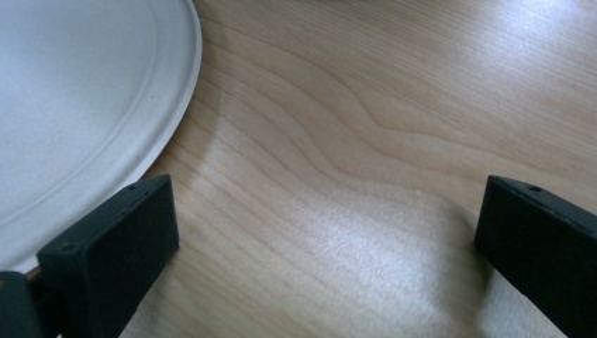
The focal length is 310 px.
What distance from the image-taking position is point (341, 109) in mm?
118

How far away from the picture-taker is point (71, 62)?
128 millimetres

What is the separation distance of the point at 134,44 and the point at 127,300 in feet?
0.373

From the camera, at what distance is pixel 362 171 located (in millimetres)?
107

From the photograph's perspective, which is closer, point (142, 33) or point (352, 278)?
point (352, 278)

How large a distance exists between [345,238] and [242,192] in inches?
1.47

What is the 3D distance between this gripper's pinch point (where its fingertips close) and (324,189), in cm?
0.8

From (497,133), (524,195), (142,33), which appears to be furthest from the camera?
(142,33)

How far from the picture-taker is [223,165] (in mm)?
108

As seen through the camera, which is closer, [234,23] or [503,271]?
[503,271]

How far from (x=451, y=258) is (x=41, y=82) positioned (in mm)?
167

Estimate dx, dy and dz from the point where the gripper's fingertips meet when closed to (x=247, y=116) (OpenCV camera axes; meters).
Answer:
(-0.028, -0.027, 0.005)

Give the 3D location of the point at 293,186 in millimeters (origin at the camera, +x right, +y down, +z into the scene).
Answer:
(-2, 6, 105)

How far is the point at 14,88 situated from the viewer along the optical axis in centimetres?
12.2

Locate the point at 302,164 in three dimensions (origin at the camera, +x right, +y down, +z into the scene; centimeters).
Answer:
(0.1, -0.2, 10.8)

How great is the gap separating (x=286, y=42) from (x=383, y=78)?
0.045 meters

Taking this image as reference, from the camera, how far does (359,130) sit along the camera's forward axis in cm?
11.4

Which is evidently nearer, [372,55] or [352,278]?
[352,278]

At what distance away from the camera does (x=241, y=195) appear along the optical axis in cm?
10.4

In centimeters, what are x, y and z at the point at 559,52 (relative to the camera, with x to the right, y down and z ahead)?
(11.2, -5.0, 13.0)

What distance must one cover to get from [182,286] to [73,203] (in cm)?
4.2

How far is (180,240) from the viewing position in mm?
98

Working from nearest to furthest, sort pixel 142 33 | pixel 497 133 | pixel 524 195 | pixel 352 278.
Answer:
pixel 524 195 < pixel 352 278 < pixel 497 133 < pixel 142 33

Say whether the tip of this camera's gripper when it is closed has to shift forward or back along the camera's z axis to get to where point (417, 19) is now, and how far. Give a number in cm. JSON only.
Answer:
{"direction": "forward", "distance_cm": 2.8}

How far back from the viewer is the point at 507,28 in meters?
0.137

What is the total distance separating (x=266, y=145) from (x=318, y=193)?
0.026 meters

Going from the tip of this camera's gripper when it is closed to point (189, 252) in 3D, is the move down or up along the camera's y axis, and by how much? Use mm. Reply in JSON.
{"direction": "down", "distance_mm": 20}
